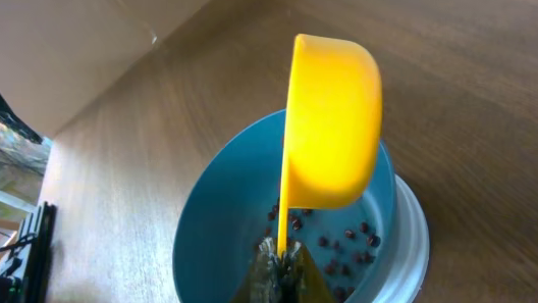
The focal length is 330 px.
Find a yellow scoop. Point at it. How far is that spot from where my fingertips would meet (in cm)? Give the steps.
Where the fingertips would meet: at (286, 256), depth ≈ 9.5 cm
Yellow scoop: at (332, 135), depth ≈ 10.1 cm
Forward = object depth - fingertip depth = 10.1 - 9.5 = 0.6 cm
Right of the fingertips ≈ 1.4 cm
Down from the fingertips ≈ -3.5 cm
Distance = √(forward² + right² + down²) = √(0.6² + 1.4² + (-3.5)²) = 3.8 cm
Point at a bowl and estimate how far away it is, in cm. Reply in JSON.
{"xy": [223, 223], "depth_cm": 28.1}
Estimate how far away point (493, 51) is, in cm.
32.9
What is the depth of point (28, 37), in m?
0.791
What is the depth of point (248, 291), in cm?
6.4
